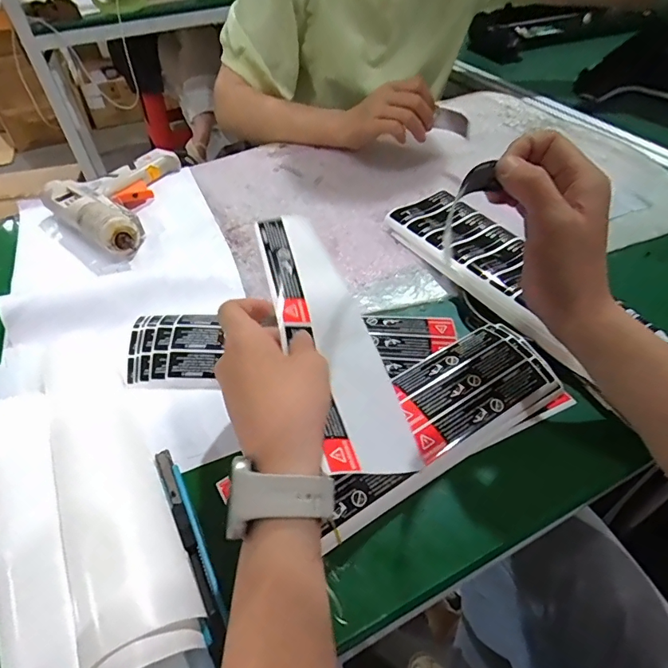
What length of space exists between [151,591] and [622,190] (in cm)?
59.8

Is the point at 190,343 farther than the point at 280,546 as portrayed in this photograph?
Yes

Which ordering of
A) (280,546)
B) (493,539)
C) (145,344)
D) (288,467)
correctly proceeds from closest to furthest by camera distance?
(280,546) → (288,467) → (493,539) → (145,344)

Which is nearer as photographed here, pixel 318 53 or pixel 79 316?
pixel 79 316

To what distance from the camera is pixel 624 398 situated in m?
0.302

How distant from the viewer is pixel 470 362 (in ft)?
1.162

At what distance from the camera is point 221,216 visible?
0.530 meters

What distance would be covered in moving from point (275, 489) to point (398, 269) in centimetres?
28.5

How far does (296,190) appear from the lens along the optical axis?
572 millimetres

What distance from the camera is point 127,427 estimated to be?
0.348 meters

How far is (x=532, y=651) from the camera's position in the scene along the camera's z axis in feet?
1.403

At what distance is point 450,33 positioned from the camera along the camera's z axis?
73.0cm

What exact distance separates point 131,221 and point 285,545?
0.403m

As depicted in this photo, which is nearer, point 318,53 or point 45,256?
point 45,256

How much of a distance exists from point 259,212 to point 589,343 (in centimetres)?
38.7

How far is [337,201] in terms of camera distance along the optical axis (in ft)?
1.790

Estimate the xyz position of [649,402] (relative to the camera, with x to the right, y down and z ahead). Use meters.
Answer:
(0.206, 0.044, 0.298)

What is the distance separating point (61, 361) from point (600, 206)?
41.4 cm

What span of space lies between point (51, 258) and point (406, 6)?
0.653 m

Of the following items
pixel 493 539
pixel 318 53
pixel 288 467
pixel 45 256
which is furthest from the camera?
pixel 318 53

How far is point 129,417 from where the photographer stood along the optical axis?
356 mm

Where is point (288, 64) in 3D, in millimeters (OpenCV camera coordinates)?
(-70, -411, 696)

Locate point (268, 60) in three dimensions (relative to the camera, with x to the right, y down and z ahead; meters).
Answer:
(-0.101, -0.422, 0.704)
